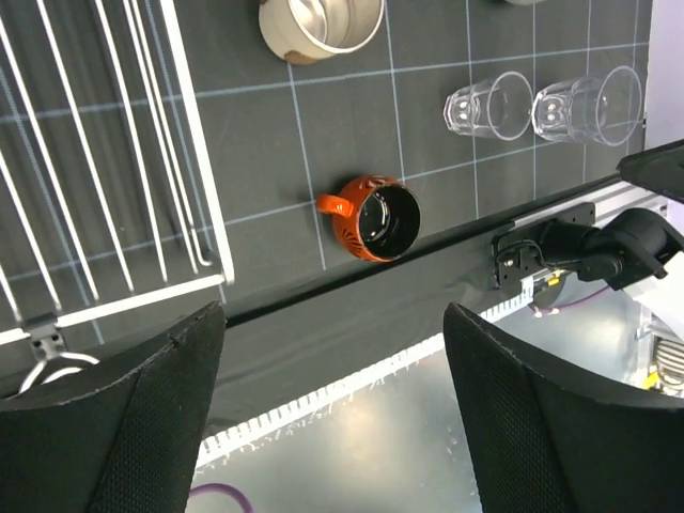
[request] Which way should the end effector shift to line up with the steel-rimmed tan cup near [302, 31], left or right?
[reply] left
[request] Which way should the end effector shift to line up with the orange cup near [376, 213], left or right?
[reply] right
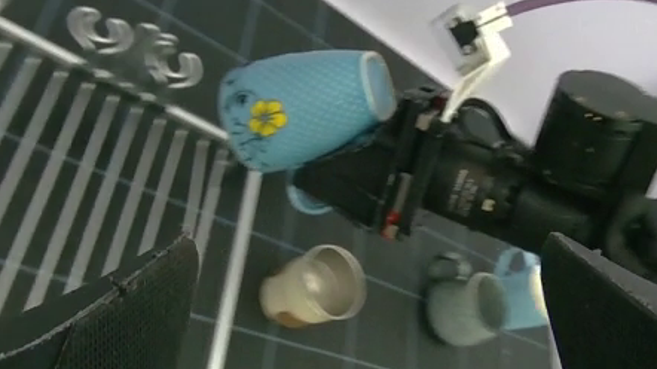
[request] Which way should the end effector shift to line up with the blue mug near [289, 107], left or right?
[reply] left
